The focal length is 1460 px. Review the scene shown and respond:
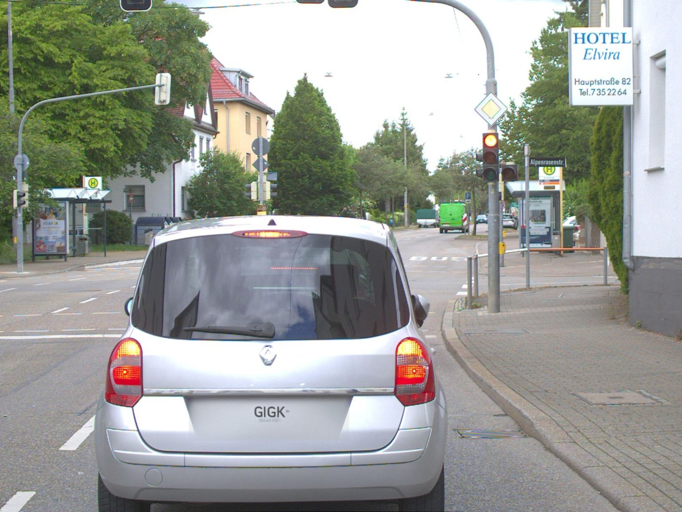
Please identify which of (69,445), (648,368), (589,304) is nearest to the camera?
(69,445)

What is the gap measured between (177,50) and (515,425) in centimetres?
6160

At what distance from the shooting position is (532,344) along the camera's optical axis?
17.5m

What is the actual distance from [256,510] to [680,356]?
32.2 feet

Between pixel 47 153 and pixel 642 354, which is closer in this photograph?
pixel 642 354

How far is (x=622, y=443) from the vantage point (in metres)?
10.0

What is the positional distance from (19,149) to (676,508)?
152 feet

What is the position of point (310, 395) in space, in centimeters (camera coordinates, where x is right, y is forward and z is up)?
(-14, 650, -62)

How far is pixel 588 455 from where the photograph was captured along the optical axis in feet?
31.4

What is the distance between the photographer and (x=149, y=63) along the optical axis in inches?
2614

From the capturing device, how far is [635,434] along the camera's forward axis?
1025 cm

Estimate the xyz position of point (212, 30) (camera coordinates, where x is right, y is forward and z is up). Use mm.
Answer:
(-6426, 72691, 11143)

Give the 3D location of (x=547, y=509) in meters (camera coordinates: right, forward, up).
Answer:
(1.13, 8.01, -1.38)

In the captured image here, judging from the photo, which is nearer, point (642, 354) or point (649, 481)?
point (649, 481)

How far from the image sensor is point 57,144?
5301 centimetres

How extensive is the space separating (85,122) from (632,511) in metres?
58.8

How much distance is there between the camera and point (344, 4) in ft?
79.1

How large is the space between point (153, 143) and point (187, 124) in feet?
13.1

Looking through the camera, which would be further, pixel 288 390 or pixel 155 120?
pixel 155 120

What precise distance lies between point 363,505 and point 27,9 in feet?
204

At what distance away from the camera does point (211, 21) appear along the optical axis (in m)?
73.3

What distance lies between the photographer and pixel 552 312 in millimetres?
23741

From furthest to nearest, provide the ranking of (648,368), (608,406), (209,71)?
(209,71), (648,368), (608,406)
